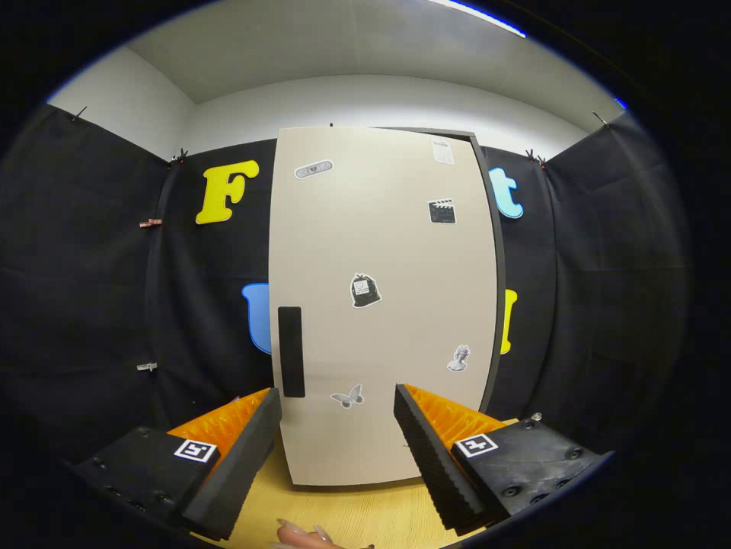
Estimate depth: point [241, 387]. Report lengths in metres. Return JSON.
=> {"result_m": 0.744}
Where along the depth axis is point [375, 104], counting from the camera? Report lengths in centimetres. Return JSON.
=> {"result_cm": 88.8}
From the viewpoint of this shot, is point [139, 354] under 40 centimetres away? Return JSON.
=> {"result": false}
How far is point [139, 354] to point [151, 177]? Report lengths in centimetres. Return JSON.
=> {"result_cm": 86.7}
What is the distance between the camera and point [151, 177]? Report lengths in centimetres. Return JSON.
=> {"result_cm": 70.7}
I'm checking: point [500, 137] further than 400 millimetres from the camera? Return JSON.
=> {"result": true}
